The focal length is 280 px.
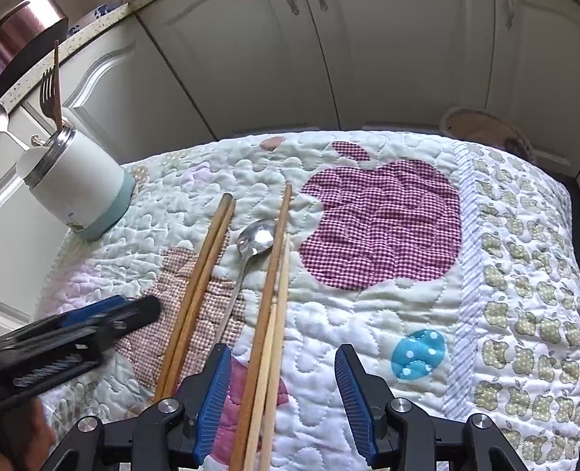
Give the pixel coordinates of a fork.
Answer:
(49, 92)

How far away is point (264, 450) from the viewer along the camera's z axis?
130 mm

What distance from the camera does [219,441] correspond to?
0.465 ft

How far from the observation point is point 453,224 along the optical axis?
184 millimetres

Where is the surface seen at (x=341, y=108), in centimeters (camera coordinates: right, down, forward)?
(15.8, -39.6, 80.0)

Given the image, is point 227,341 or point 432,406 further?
point 227,341

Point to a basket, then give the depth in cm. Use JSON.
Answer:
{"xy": [485, 129], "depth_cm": 61.8}

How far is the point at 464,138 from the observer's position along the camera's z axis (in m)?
0.636

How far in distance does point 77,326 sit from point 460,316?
0.714 ft

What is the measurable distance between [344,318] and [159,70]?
880 mm

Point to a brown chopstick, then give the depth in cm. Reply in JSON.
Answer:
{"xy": [257, 344], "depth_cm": 17.0}

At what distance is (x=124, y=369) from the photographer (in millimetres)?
185

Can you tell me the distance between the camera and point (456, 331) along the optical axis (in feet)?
0.469

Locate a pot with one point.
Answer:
[17, 35]

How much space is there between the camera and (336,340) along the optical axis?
0.528 ft

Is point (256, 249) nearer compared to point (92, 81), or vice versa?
point (256, 249)

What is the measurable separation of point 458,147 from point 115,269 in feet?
1.163

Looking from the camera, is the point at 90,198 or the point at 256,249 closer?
the point at 256,249

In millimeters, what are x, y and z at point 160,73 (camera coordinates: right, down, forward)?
(-380, -519, 694)

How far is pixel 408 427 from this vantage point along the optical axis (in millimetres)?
58

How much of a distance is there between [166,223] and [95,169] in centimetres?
11.7
